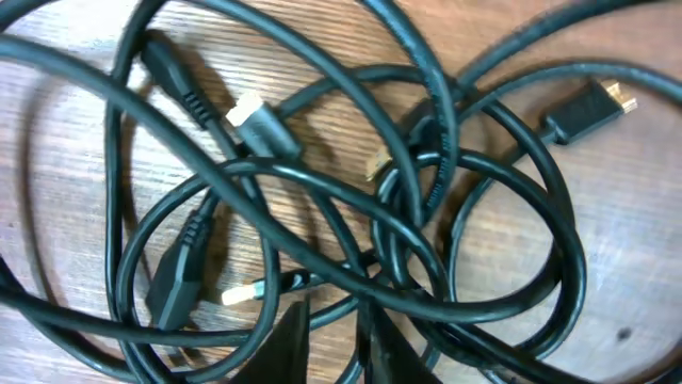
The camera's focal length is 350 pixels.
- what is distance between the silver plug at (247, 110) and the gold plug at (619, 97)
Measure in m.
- Approximately 0.135m
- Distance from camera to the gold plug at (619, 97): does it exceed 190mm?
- No
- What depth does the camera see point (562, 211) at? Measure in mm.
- Approximately 107mm
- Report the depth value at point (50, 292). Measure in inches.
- Approximately 5.6in
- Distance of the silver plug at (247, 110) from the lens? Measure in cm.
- Approximately 11.8cm
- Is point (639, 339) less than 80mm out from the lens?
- No
